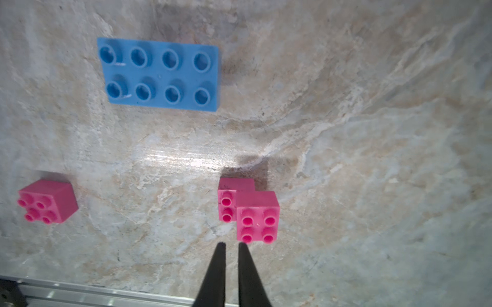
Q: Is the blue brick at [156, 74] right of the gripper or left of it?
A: Left.
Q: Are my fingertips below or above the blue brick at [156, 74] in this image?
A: Below.
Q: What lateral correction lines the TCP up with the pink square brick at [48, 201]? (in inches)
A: 6.6in to the left.
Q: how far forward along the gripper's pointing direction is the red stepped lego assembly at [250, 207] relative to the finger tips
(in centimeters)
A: Approx. 3.2cm.
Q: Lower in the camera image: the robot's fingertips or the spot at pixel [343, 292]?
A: The spot at pixel [343, 292].
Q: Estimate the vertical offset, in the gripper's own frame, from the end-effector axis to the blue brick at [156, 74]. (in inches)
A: 3.2in up.
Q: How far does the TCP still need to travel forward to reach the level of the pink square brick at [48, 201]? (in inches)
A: Approx. 2.2in.
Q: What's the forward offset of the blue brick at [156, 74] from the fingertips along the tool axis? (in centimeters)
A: Approx. 3.9cm.
